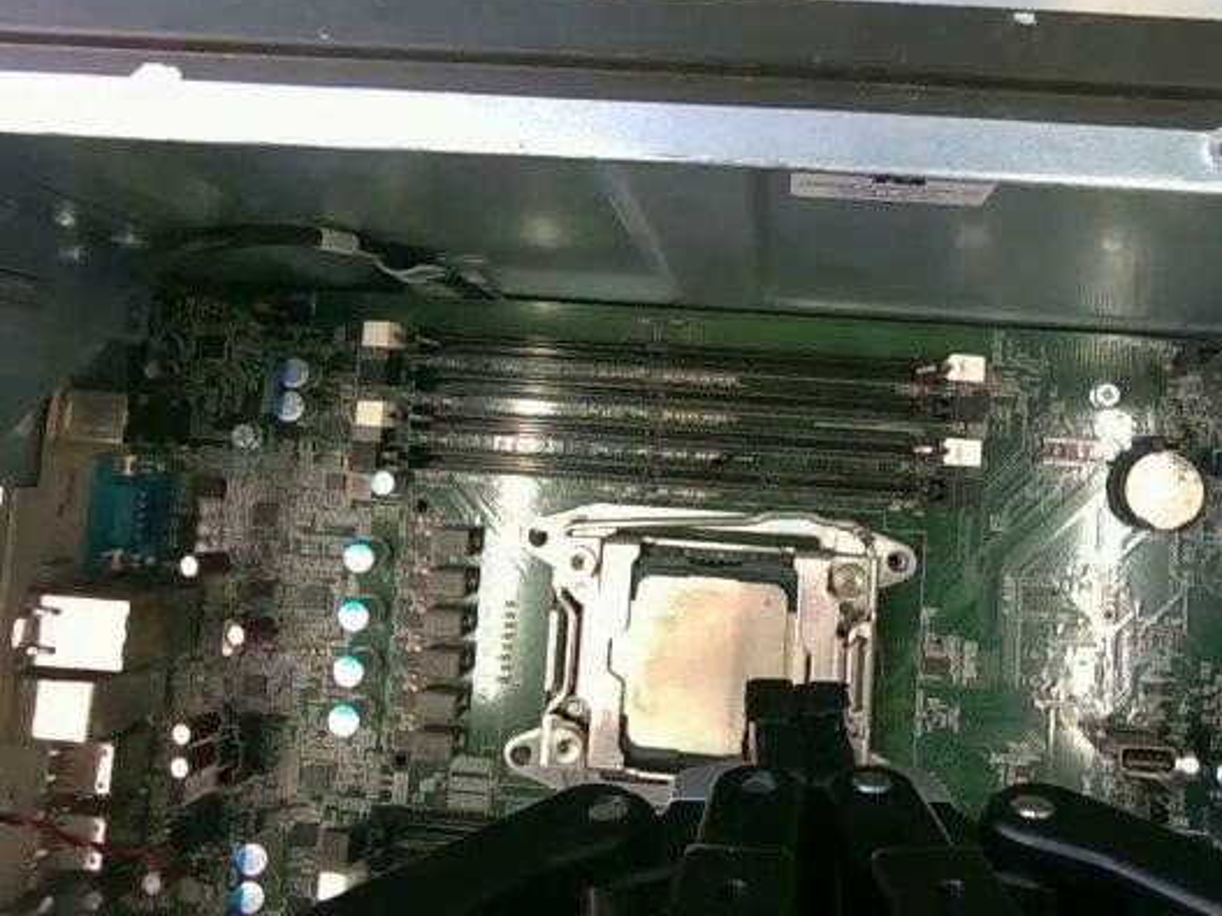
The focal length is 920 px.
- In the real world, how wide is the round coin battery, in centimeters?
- 2.4 centimeters.
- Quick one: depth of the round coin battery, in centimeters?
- 23.3 centimeters.
